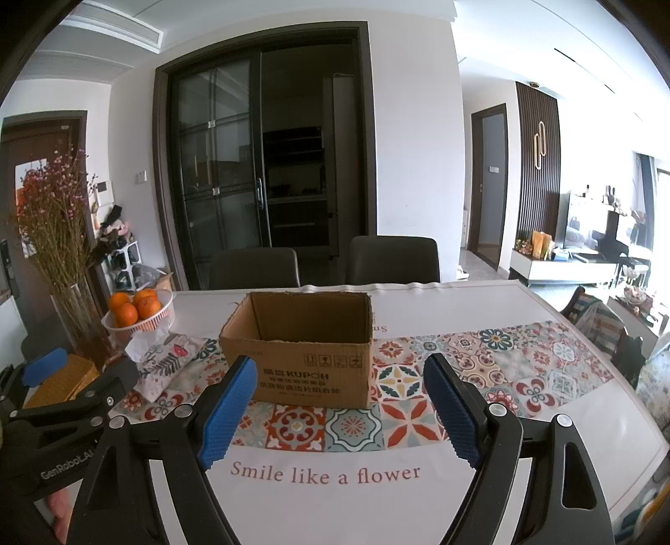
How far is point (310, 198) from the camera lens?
10.940ft

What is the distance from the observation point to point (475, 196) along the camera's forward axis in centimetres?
331.5

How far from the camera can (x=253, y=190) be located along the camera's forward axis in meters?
1.600

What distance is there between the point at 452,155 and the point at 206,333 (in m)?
1.652

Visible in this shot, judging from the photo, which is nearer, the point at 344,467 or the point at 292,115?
the point at 344,467

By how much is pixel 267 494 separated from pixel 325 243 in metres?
3.388

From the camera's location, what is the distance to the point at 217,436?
0.241 feet

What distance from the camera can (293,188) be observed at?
330.9 cm

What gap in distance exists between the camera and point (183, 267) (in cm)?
180.3

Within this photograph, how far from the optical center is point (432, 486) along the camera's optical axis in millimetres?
262

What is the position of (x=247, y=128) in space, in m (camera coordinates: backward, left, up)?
(-1.410, 0.614, 1.076)

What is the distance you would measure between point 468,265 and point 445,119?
217.8 centimetres

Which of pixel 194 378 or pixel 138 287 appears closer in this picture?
pixel 194 378

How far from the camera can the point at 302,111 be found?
286.4cm

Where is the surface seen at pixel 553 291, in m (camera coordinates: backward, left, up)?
(-2.076, -2.315, -0.030)

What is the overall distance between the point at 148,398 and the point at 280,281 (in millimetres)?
607

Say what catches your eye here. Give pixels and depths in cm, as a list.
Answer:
- patterned runner (481,377): 44.4 cm
- open cardboard box (299,352): 35.4 cm

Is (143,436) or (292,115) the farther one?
(292,115)
